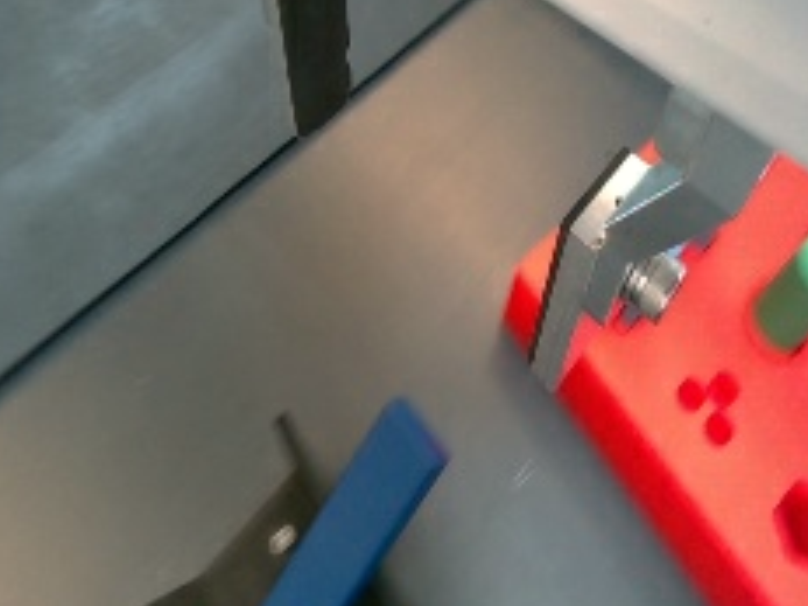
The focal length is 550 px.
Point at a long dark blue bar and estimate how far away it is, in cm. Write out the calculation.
Location: (397, 464)
Edge pixels: (296, 550), (357, 590)
Apparent size = √((357 − 296)² + (590 − 550)²) = 73 px
Actual size ≈ 3.5 cm
Depth = focal length × actual size ÷ apparent size = 550 × 3.5 ÷ 73 = 26.4 cm
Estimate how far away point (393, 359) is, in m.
0.381
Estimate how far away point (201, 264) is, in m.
0.404
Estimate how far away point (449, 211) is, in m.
0.427
